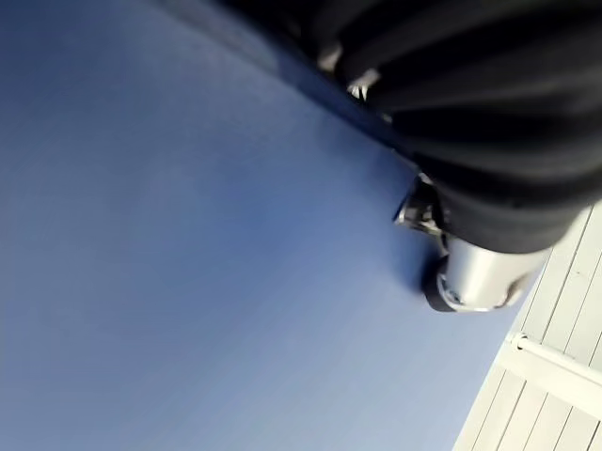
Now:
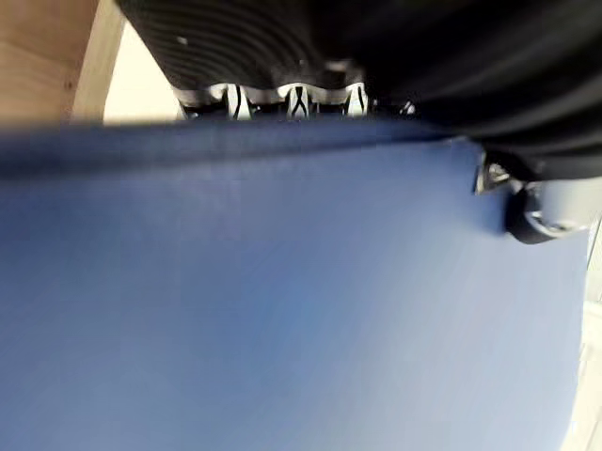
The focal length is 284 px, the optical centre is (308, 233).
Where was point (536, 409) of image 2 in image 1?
out of view
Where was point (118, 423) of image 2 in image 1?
out of view
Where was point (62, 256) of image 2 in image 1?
out of view
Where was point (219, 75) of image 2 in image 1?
moved
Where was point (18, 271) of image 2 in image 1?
out of view
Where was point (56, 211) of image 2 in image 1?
out of view
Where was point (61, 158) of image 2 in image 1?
out of view
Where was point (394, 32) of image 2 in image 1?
on the gripper
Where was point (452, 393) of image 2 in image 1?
out of view
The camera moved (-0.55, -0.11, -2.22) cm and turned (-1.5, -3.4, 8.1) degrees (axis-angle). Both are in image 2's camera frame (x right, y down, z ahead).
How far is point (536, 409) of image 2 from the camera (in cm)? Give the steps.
Match in image 1: out of view, so can't triangulate
Estimated depth ≈ 12.9 cm
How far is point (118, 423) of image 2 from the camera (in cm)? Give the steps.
Match in image 1: out of view, so can't triangulate
Estimated depth ≈ 5.4 cm
